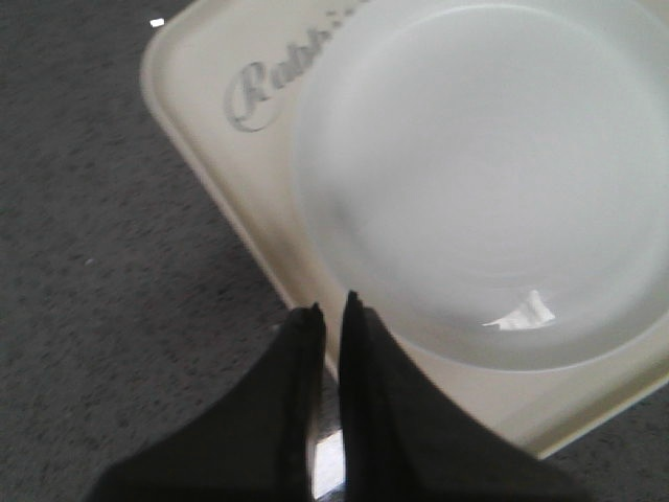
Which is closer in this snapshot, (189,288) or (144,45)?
(189,288)

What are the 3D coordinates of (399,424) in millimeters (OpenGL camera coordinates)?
(9, -28, -73)

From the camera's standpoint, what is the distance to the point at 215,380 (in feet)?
0.845

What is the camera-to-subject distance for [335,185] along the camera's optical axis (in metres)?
0.255

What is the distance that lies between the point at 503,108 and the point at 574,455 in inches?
6.39

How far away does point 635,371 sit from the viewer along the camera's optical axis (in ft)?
0.738

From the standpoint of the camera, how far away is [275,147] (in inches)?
10.45

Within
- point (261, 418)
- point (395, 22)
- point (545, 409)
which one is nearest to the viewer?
point (261, 418)

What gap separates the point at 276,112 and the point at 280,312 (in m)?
0.103

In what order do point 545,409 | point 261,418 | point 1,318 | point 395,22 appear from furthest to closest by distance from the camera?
1. point 1,318
2. point 395,22
3. point 545,409
4. point 261,418

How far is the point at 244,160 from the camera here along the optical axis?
0.877 feet

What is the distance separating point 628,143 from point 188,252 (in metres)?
0.220

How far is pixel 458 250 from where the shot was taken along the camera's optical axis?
24.4cm

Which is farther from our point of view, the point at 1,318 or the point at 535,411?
the point at 1,318

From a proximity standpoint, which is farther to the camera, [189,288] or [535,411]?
[189,288]

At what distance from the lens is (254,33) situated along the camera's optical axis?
273mm

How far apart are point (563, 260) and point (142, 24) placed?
0.252 meters

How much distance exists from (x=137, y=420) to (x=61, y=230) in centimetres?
10.9

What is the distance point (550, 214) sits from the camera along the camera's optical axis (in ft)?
0.787

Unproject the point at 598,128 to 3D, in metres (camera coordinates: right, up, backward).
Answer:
(0.123, 0.046, -0.241)

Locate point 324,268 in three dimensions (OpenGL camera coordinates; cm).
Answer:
(-0.5, -2.0, -25.4)

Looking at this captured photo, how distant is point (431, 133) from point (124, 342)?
18.9 cm

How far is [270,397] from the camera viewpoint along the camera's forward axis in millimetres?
79
